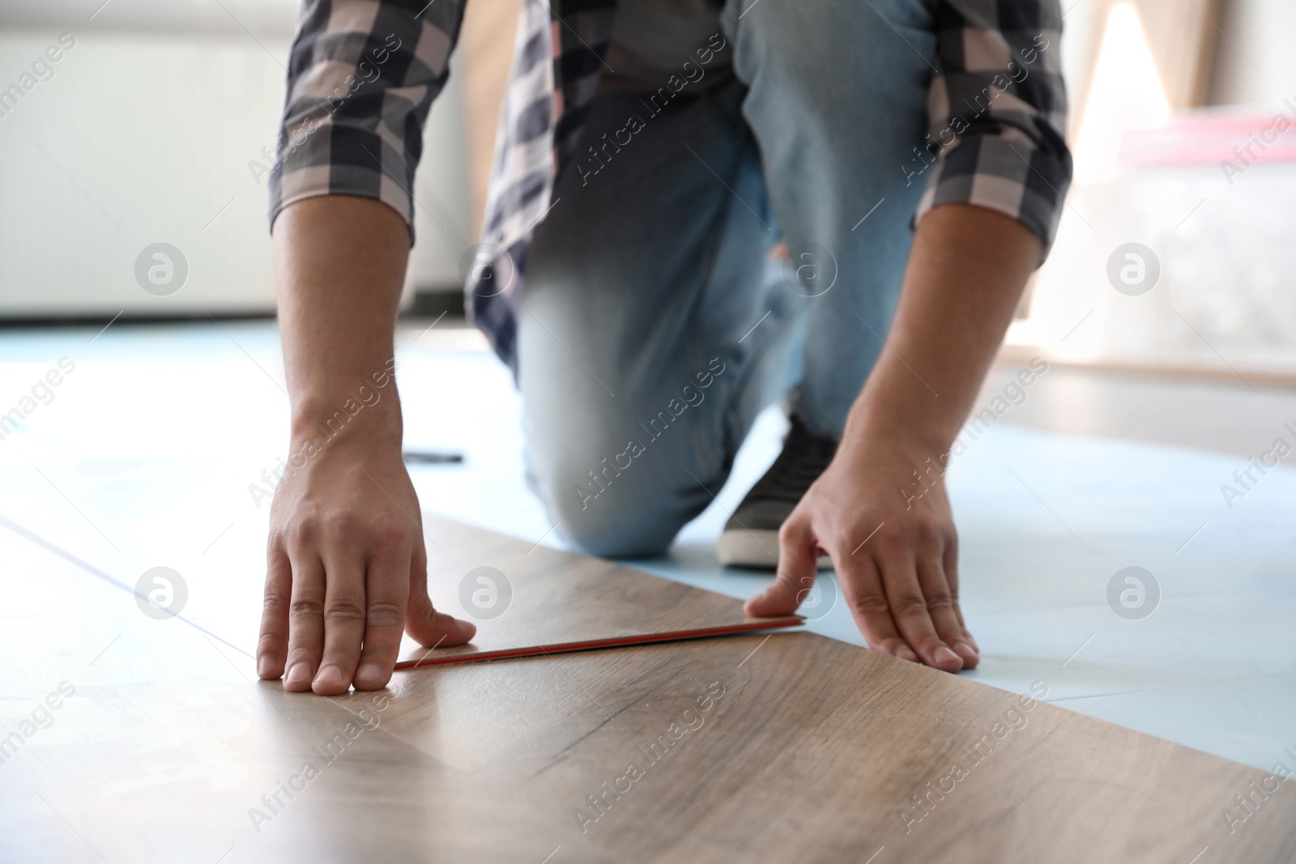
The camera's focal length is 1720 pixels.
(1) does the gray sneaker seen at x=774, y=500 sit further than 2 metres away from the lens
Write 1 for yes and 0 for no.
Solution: 0
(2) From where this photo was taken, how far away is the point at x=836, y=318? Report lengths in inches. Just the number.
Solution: 48
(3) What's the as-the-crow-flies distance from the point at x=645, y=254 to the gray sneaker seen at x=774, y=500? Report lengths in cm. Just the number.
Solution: 21
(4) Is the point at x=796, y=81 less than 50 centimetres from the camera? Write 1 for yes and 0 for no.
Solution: 0
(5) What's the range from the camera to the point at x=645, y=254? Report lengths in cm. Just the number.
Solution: 129
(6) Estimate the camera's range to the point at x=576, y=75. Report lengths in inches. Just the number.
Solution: 50
